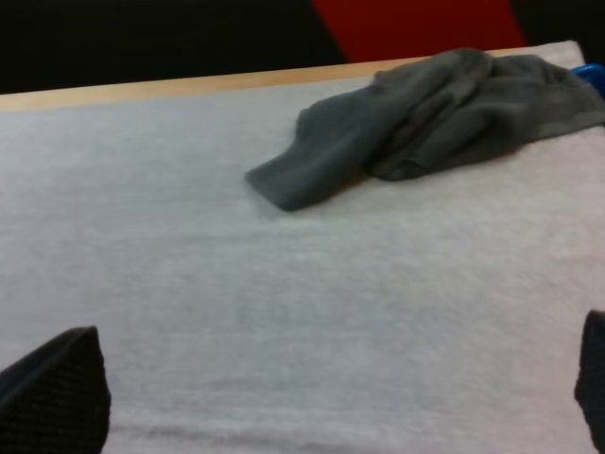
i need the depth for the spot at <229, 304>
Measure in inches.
20.1 in.
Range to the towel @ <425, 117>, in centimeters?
54.5 cm.
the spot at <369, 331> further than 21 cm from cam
Yes.
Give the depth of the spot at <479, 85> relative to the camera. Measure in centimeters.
57.2 cm.
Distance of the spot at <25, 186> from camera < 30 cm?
No.
